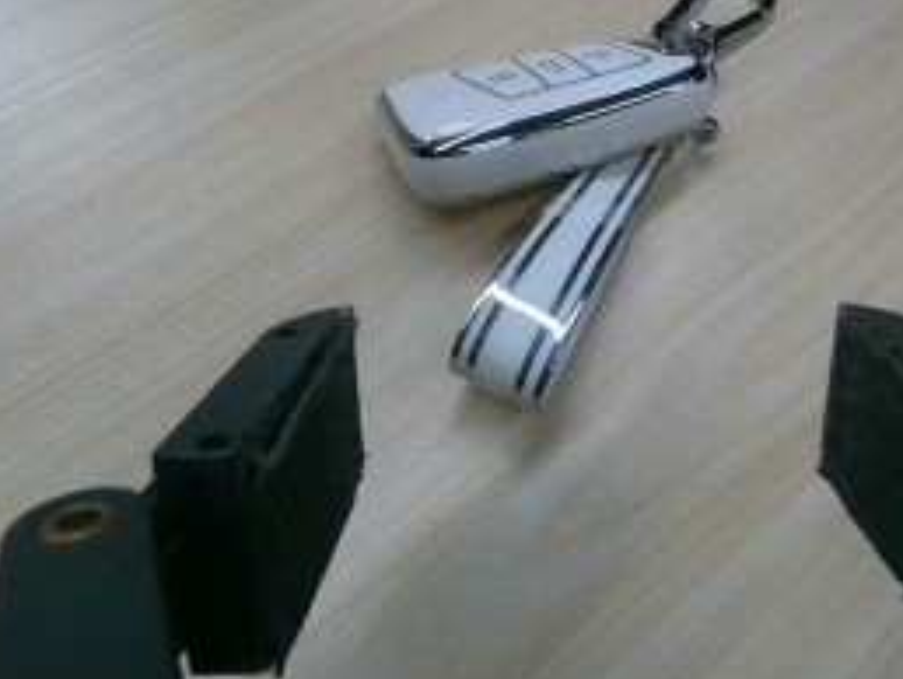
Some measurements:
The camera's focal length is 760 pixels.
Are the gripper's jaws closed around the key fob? No, the jaws are open and aren't holding it.
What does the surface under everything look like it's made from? It looks like pale wood, or something with a wood-grain finish.
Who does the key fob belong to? Can't tell from the photo.
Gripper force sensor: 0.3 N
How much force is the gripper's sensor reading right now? The gripper force sensor reads 0.3 N.
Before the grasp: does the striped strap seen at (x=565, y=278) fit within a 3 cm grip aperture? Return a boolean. true
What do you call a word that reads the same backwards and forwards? A word like that is called a palindrome.
